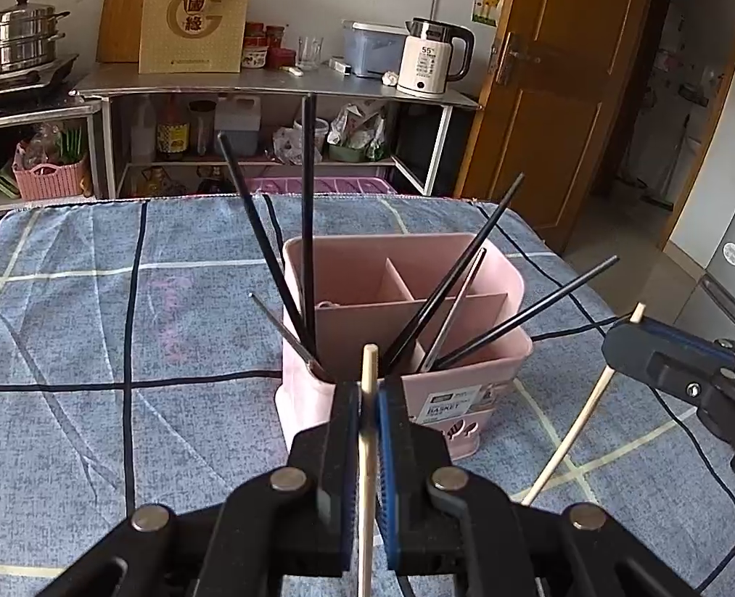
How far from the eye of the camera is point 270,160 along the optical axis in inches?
57.83

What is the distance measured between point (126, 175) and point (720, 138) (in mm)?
3104

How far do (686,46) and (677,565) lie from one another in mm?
3971

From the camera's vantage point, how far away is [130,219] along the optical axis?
481 mm

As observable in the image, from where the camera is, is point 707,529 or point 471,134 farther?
point 471,134

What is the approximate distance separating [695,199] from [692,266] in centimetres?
43.3

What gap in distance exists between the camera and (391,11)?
140.2 centimetres

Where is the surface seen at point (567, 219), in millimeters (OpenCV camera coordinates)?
(940, -362, 1924)

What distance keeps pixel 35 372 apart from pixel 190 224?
0.860 feet

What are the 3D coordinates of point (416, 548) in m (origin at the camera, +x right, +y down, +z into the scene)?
(0.008, 0.042, 0.067)

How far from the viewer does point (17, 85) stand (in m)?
0.779

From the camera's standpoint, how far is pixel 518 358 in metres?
0.261

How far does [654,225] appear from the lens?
2869mm

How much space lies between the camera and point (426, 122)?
145.1 centimetres

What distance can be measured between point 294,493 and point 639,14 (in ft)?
6.746

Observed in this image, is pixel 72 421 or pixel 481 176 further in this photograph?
pixel 481 176

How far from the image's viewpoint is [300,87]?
110.7cm

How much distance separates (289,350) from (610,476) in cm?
28.4

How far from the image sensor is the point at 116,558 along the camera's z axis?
0.180ft

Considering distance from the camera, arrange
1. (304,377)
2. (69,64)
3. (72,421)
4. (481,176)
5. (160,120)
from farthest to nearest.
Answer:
(481,176) → (160,120) → (69,64) → (72,421) → (304,377)

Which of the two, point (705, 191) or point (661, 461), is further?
point (705, 191)

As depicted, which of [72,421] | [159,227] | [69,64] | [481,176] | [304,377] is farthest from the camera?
[481,176]

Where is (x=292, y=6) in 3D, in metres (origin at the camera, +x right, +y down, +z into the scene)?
(-0.258, -0.999, 1.284)
